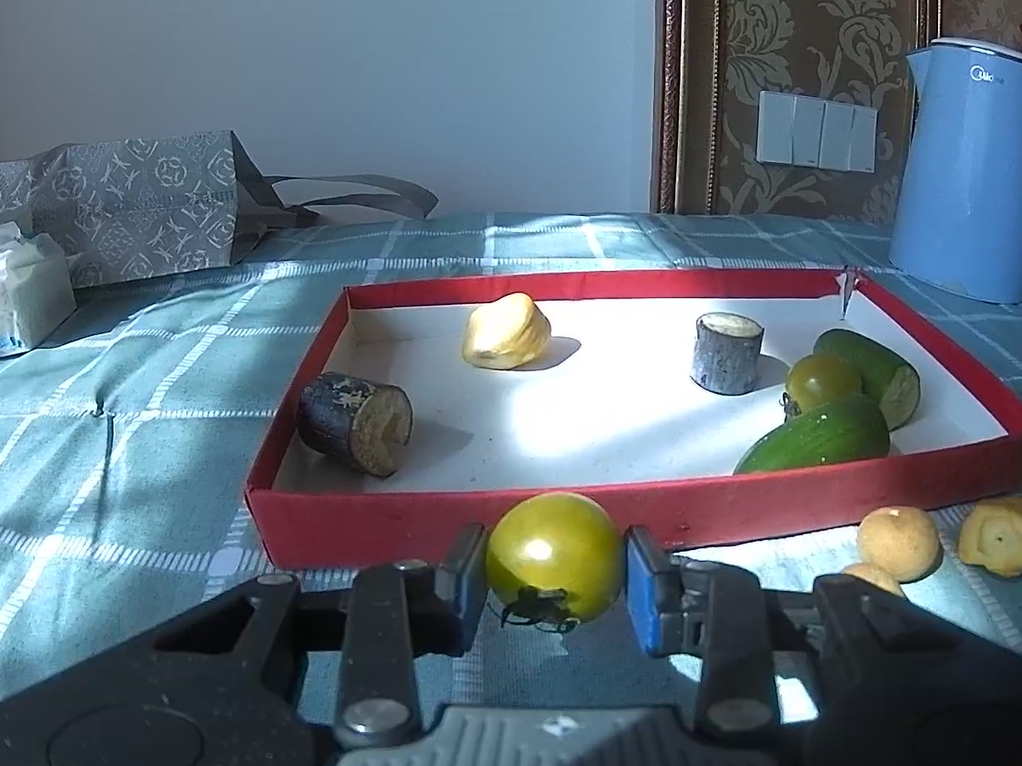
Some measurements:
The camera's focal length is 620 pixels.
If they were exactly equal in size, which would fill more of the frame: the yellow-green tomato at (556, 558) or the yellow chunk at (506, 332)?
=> The yellow-green tomato.
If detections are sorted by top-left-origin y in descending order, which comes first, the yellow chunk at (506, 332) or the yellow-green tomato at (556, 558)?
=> The yellow-green tomato.
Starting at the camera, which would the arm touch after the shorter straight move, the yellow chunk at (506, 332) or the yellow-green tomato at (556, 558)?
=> The yellow-green tomato.
